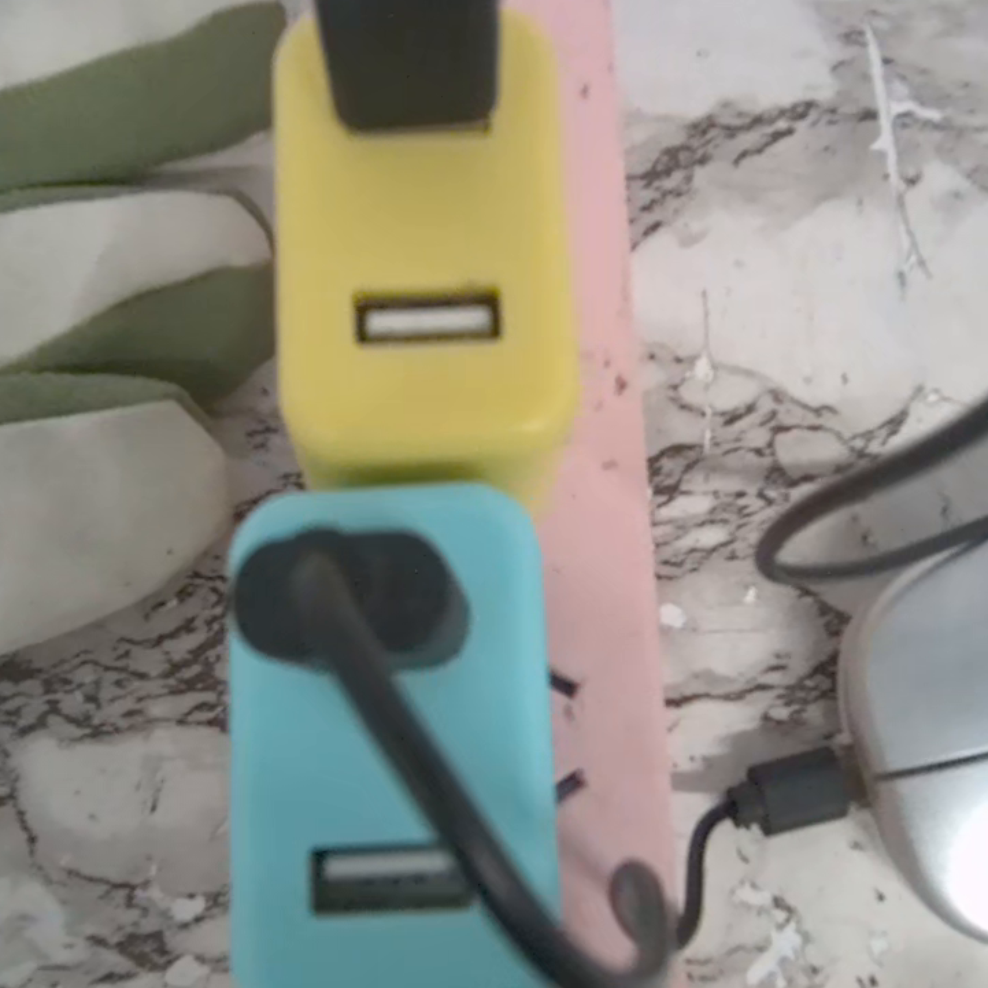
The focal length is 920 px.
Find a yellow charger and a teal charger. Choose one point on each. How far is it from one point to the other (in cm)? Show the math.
Yellow charger: at (425, 300), depth: about 7.9 cm
Teal charger: at (370, 951), depth: about 7.0 cm
Difference across the image: about 4.9 cm
Depth difference = 7.9 - 7.0 = 0.9 cm
Total distance = sqrt(difference across the image^2 + depth difference^2) = sqrt(4.9^2 + 0.9^2) = 5.0 cm
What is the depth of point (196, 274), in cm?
14.1
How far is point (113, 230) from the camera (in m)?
0.141
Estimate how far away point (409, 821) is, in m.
0.071
